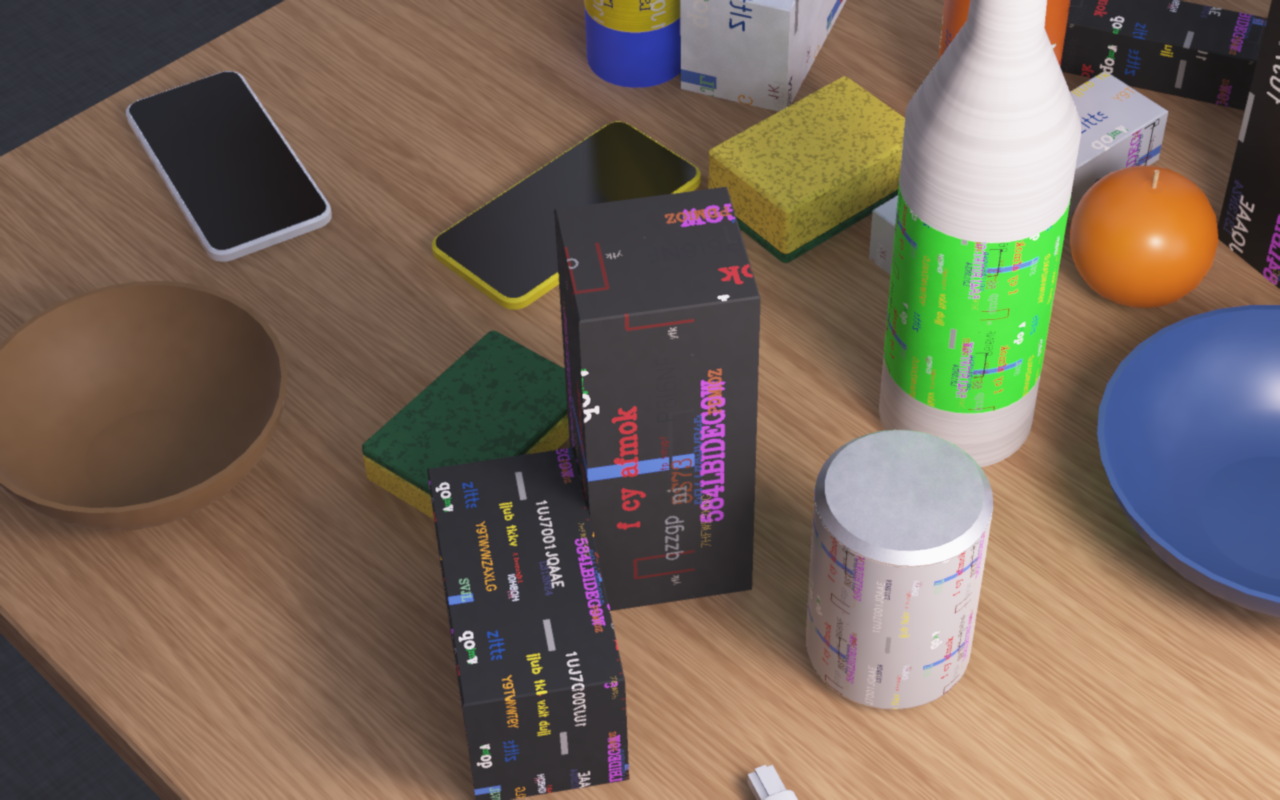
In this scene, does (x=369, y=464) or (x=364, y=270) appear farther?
(x=364, y=270)

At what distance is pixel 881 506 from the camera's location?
2.914 ft

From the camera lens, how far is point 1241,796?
918 mm

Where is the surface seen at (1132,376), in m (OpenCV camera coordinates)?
(0.234, -0.011, 1.024)

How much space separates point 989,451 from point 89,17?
1.916m

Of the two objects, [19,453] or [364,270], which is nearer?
[19,453]

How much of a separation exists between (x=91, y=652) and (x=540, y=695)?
0.777 feet

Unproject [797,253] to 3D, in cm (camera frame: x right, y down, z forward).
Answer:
(8.4, -7.8, 114.6)

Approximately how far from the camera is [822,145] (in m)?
1.152

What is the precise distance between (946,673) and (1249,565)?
0.165 metres

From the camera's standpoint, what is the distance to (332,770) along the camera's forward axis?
3.071 ft

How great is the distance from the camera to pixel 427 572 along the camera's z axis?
3.312ft

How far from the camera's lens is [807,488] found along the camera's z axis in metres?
1.040

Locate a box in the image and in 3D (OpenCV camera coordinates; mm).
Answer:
[662,390], at (9, -4, 888)

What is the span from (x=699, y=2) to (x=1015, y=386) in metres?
0.317

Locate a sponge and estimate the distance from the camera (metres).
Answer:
(471,418), 1.042 metres

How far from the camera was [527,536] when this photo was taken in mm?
926

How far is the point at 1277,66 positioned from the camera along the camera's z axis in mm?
1055

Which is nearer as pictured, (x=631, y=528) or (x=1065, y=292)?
(x=631, y=528)
